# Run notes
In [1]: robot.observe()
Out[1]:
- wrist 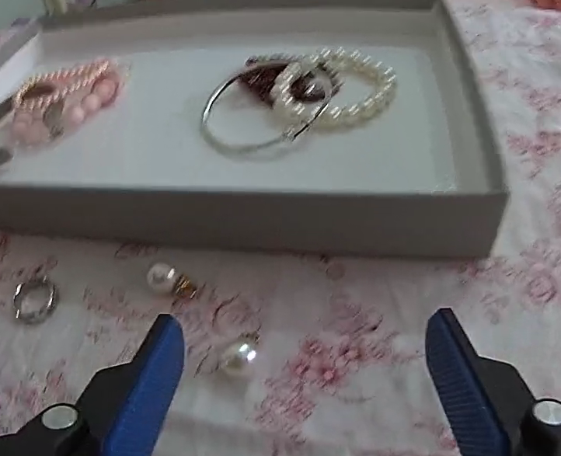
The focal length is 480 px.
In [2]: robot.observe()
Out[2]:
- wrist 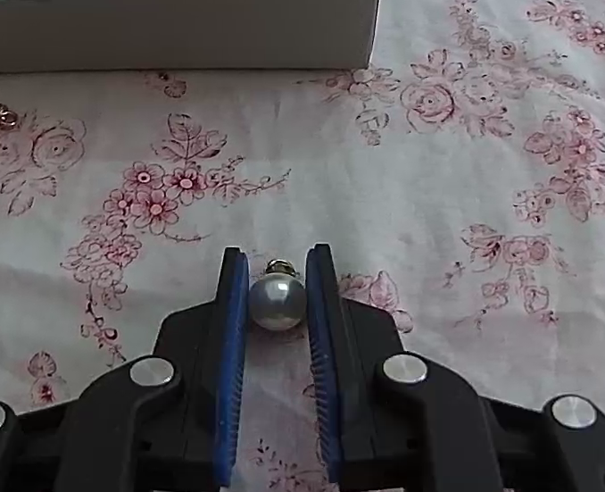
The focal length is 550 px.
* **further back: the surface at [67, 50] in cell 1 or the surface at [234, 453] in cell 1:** The surface at [67, 50] in cell 1.
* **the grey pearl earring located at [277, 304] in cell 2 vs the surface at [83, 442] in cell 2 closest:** The surface at [83, 442] in cell 2.
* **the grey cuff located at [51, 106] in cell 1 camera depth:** 10 in.
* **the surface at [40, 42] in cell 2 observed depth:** 6 in.
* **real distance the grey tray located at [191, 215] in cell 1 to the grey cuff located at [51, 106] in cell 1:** 6 in.
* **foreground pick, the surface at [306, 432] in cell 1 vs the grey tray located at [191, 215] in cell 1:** The surface at [306, 432] in cell 1.
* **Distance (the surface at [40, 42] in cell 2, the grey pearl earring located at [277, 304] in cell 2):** 4 in.
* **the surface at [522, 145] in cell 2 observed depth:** 6 in.
